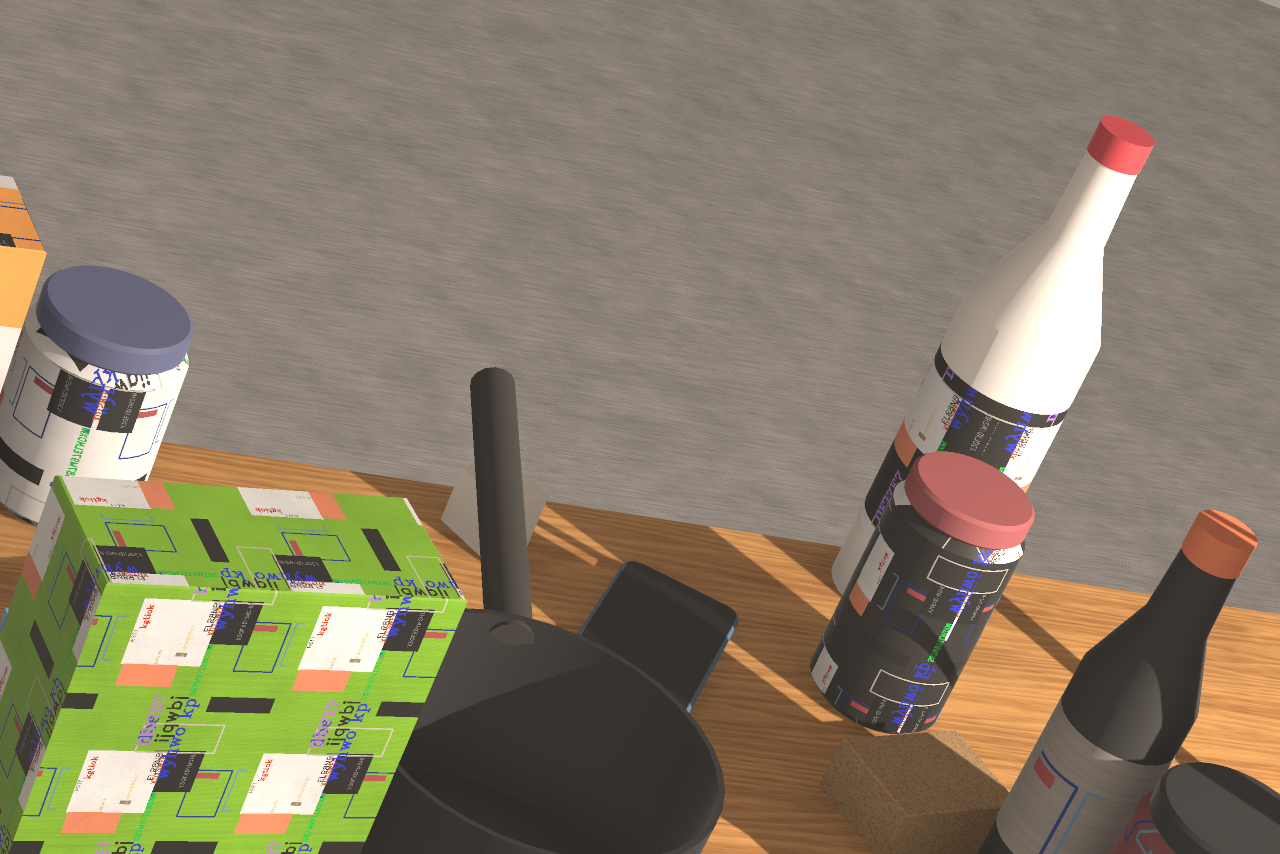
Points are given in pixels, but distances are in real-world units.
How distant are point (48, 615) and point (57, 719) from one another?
4.0 cm

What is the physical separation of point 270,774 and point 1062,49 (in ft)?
11.183

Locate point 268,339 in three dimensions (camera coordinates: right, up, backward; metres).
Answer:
(-0.343, 0.081, -3.089)

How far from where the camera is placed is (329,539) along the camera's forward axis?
1.263 metres

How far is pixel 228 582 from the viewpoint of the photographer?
1214 mm

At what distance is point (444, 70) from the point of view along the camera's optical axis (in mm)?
3736

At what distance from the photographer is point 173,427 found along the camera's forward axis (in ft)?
9.516

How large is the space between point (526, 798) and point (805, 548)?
0.354 metres

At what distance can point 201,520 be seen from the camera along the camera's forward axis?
48.89 inches

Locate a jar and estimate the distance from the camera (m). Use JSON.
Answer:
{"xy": [922, 593], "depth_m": 1.674}

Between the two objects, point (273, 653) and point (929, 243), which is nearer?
point (273, 653)

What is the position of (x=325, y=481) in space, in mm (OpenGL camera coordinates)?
(-162, -28, -1725)

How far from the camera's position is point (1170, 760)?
1.570m

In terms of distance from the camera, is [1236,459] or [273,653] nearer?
[273,653]

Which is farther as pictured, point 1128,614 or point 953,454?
point 1128,614

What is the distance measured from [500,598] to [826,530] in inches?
66.28

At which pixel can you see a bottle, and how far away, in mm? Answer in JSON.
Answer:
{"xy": [1016, 340], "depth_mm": 1727}

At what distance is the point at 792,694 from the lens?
67.74 inches

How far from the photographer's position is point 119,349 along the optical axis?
154.5cm
